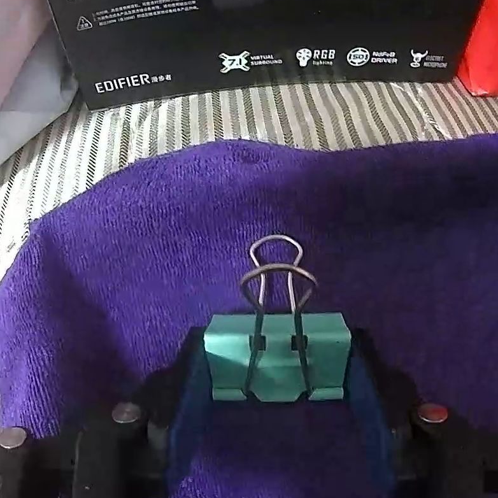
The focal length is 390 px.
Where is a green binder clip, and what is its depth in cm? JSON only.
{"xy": [276, 358], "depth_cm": 10.7}
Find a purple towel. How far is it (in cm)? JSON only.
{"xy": [463, 252], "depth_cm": 14.2}
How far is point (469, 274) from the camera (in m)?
0.14
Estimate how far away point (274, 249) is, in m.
0.13
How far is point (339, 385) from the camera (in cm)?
11.3
